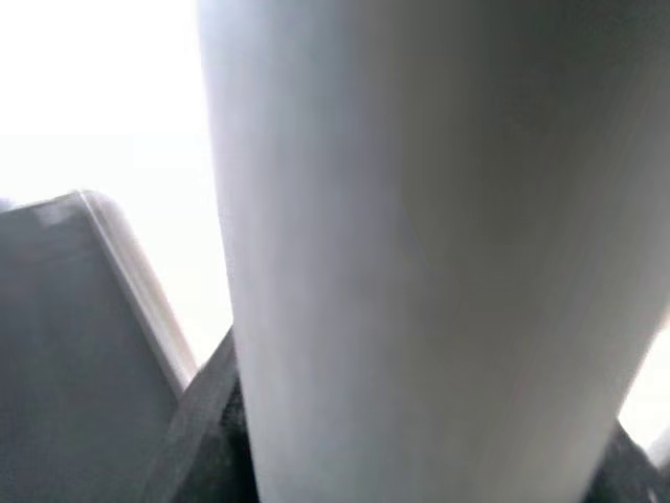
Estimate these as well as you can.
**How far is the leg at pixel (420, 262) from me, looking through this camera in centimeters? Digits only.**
4.5

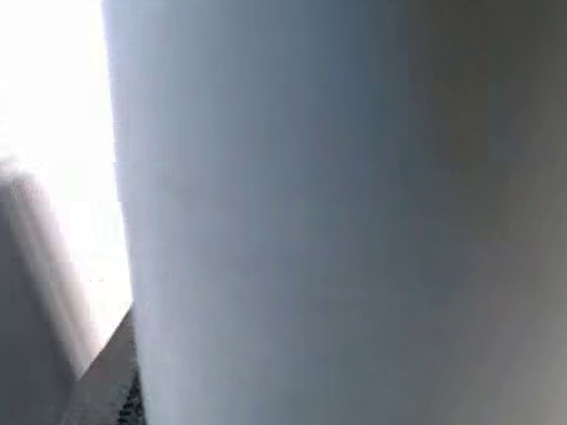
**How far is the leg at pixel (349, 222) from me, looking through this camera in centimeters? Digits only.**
4.6

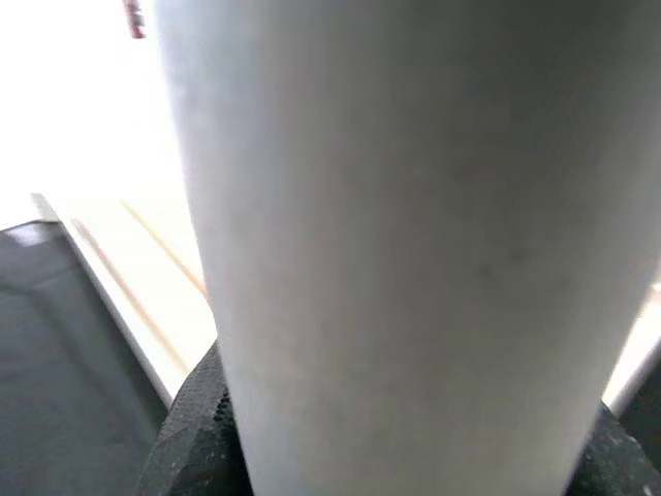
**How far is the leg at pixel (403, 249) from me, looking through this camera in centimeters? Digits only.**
4.4

